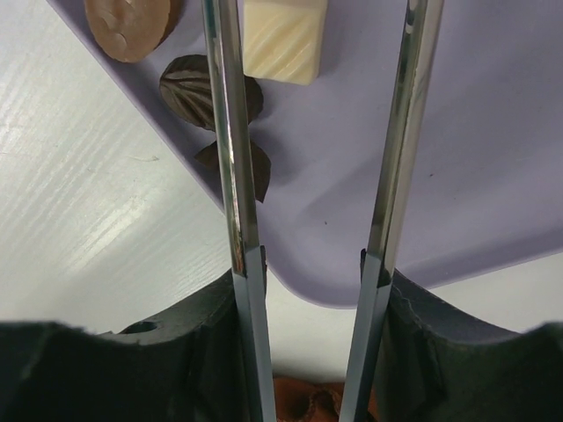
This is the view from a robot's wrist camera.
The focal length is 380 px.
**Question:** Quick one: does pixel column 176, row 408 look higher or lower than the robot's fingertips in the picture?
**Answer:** lower

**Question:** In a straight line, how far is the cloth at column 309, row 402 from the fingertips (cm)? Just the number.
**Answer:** 15.5

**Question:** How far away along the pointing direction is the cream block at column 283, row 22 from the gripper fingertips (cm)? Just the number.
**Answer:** 3.4

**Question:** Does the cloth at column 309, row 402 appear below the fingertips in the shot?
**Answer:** yes

